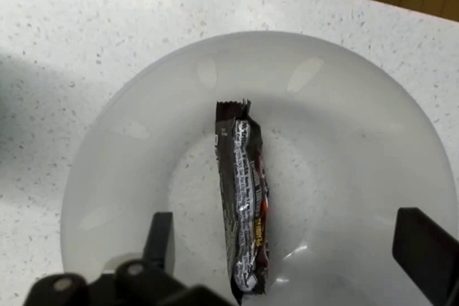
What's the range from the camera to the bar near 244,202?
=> Maybe 24.3 centimetres.
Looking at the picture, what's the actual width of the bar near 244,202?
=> Around 2.8 centimetres across.
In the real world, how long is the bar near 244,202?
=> It measures roughly 11.7 centimetres.
